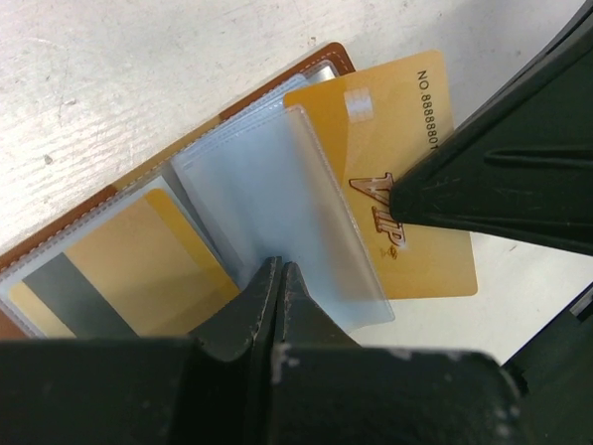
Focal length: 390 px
> What depth would a depth sensor at the camera report for the spot at (414,426)?
1.1 inches
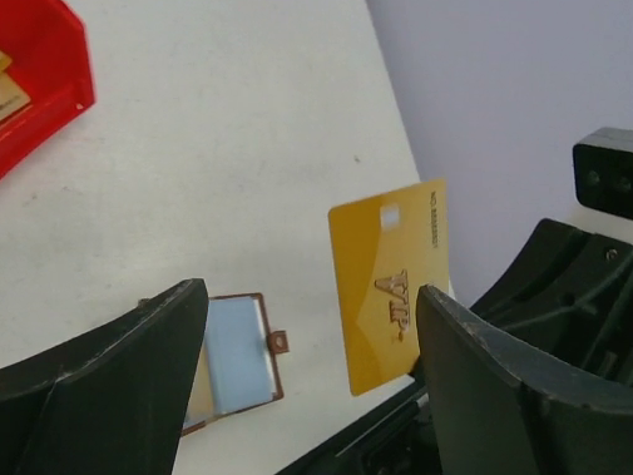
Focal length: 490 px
> What depth would a depth sensor at the camera report for the spot at (327,130)?
26.3 inches
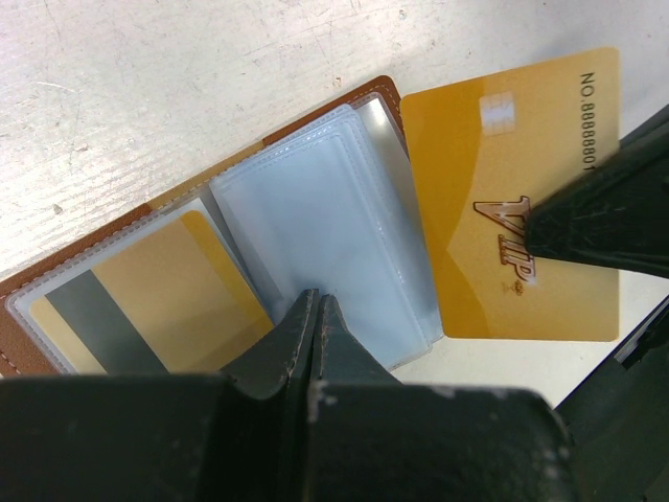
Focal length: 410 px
> What depth would a depth sensor at the camera report for the spot at (273,292)?
5.7 inches
